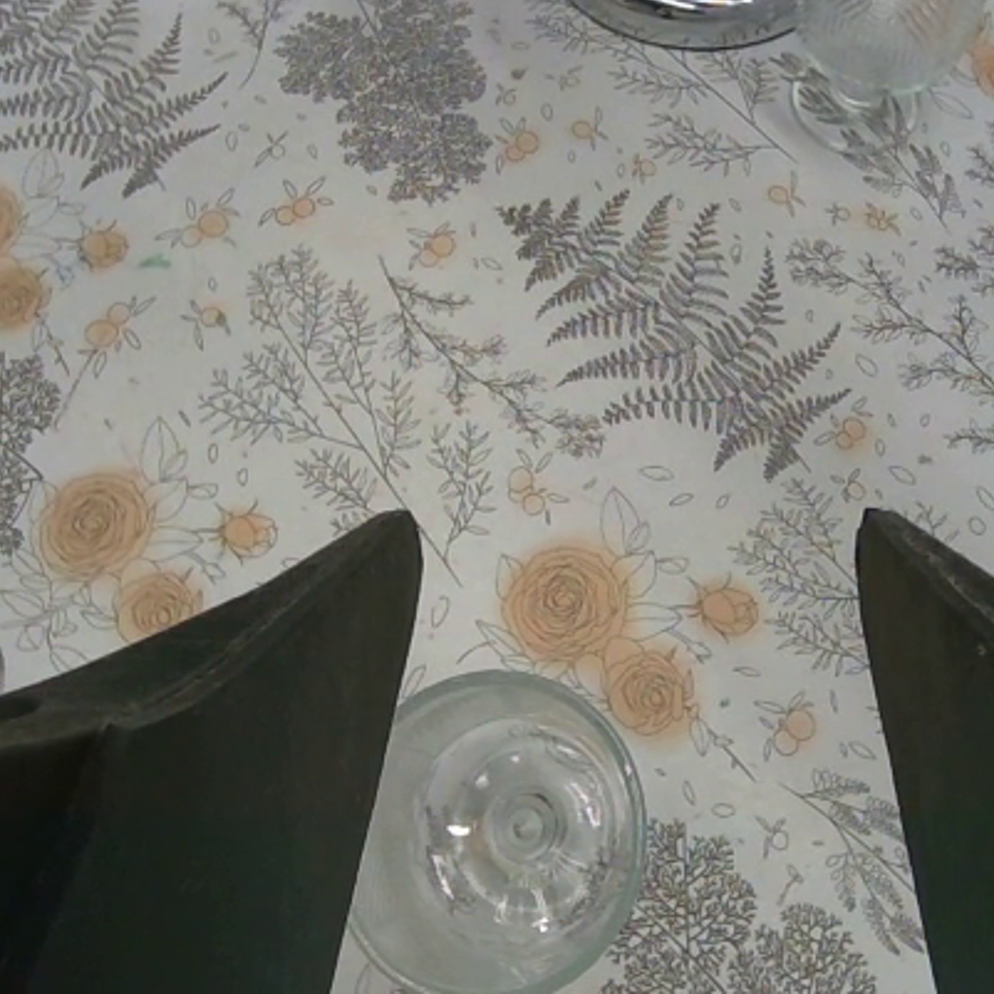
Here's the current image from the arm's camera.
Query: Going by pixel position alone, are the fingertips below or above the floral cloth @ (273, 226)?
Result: below
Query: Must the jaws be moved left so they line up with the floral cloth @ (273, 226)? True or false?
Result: true
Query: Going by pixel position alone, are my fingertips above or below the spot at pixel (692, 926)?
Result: above
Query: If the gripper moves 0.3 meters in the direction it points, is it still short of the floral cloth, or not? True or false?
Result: false
